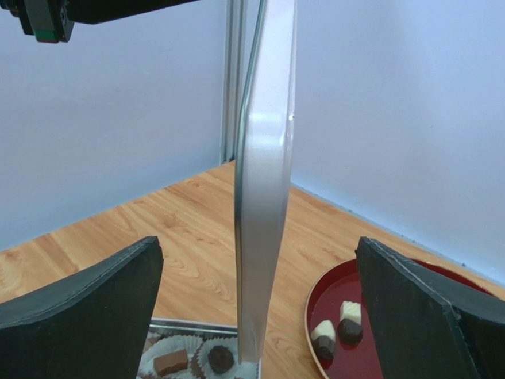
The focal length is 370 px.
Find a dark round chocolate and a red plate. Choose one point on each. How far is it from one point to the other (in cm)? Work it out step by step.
Dark round chocolate: pixel (221, 360), depth ~ 40.1 cm
Red plate: pixel (351, 372), depth ~ 42.6 cm
Gap in the image plane ~ 14.9 cm
Depth gap = 42.6 - 40.1 = 2.5 cm
Total distance = sqrt(gap in the image plane**2 + depth gap**2) = sqrt(14.9**2 + 2.5**2) = 15.1 cm
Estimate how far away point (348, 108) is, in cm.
68.9
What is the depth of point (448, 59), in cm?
55.5
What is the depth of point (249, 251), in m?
0.094
